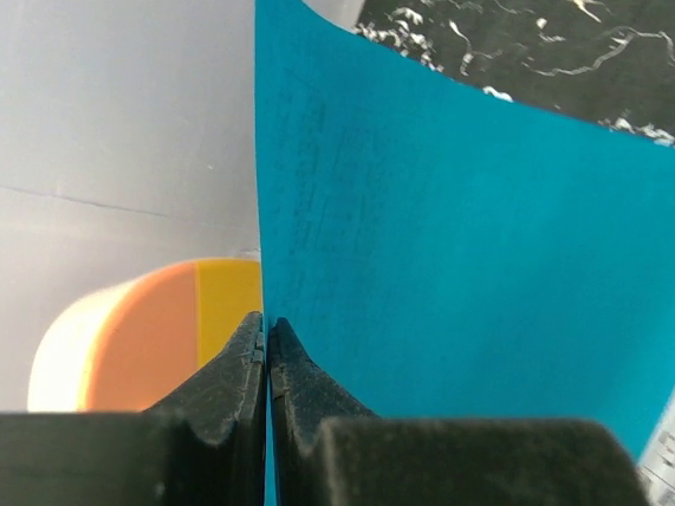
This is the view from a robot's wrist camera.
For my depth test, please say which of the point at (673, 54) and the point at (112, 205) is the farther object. point at (112, 205)
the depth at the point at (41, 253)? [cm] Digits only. 45.8
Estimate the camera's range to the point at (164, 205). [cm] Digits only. 51.1
